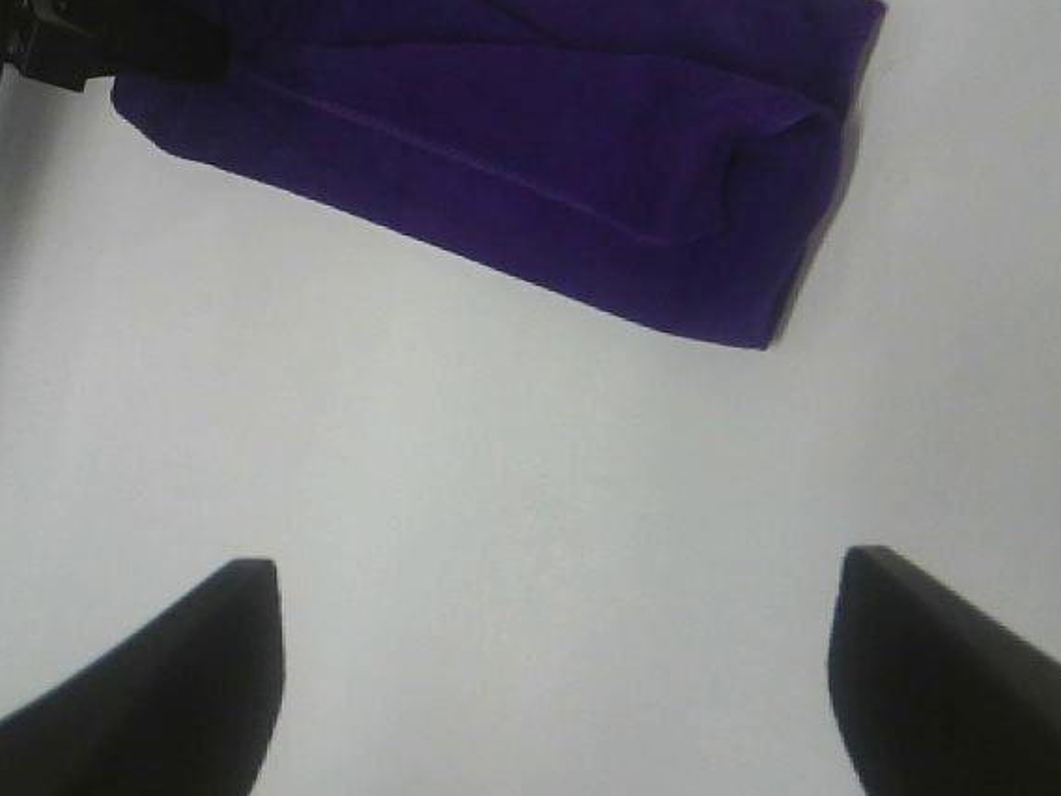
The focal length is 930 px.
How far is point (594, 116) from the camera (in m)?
0.358
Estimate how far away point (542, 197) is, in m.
0.366
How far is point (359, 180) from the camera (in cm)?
39.1
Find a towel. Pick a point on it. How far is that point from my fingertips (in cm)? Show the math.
Where the fingertips would meet: at (552, 621), depth ≈ 12.0 cm
Towel: at (516, 141), depth ≈ 36.8 cm
Forward = object depth - fingertip depth = 36.8 - 12.0 = 24.8 cm
Right of the fingertips ≈ -1.4 cm
Down from the fingertips ≈ -12.5 cm
Total distance = sqrt(forward^2 + right^2 + down^2) = sqrt(24.8^2 + (-1.4)^2 + (-12.5)^2) = 27.8 cm
